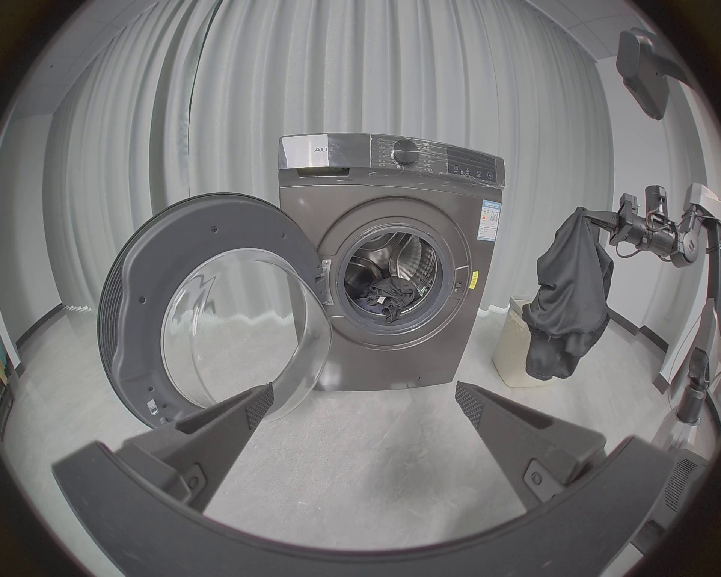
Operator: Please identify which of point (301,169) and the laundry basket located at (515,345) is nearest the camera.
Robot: Point (301,169) is closer.
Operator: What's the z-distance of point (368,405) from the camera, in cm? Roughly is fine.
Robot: Roughly 67cm from the viewpoint.
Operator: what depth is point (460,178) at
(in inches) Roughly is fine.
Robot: The depth is 16in.
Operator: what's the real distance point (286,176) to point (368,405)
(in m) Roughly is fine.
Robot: Just about 0.78m.
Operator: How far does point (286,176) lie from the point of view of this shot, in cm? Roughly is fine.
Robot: That's 40cm.
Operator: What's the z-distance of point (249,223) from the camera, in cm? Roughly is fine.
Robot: 27cm or so.
